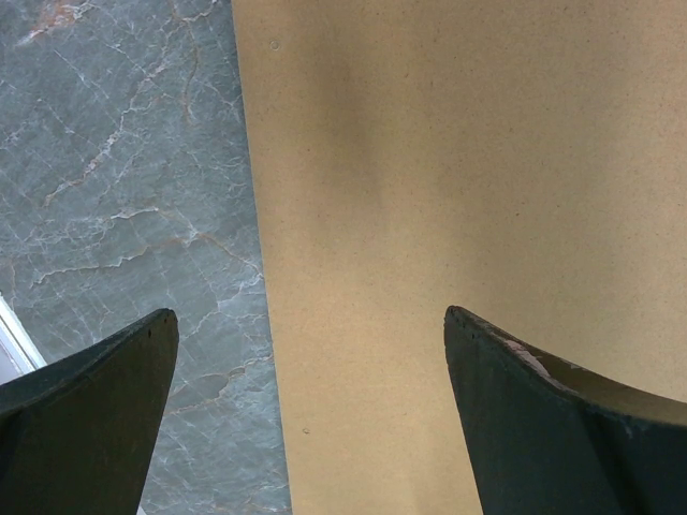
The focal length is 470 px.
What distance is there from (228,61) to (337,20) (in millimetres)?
44

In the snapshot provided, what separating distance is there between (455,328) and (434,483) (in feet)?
0.548

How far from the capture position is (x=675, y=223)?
18.6 cm

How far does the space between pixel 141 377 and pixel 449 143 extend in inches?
5.31

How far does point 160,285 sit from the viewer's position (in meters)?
0.225

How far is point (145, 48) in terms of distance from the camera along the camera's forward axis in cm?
17.5

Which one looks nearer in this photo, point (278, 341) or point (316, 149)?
point (316, 149)

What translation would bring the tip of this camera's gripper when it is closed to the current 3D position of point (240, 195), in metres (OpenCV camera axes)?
(-0.033, -0.046, 0.051)

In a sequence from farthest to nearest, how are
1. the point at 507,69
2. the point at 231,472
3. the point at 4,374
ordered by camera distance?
the point at 4,374 > the point at 231,472 > the point at 507,69

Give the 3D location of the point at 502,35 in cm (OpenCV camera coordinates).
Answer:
(5.4, -7.6, 16.2)

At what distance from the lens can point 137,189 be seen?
202 millimetres

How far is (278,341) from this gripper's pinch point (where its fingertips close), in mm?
87

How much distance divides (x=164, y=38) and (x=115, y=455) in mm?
149

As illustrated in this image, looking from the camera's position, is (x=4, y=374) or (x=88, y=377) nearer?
(x=88, y=377)

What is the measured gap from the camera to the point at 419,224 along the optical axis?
7.70 inches

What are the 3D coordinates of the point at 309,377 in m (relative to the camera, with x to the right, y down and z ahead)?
(-0.018, 0.062, 0.238)

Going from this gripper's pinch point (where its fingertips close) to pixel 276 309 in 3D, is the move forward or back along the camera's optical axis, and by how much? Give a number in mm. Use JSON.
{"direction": "forward", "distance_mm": 73}

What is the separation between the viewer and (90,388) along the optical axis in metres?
0.087

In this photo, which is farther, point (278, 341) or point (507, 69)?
point (278, 341)

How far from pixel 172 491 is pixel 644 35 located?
13.50 inches

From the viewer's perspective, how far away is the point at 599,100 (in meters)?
0.169

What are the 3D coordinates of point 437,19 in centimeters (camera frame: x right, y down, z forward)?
(3.2, -8.2, 16.2)

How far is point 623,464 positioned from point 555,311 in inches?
5.99

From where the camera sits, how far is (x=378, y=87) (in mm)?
173

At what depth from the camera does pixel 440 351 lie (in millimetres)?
223

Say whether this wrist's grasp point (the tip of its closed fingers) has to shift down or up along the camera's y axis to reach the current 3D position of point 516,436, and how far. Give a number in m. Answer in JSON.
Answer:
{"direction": "down", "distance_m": 0.018}

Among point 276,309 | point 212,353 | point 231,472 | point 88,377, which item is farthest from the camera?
point 231,472
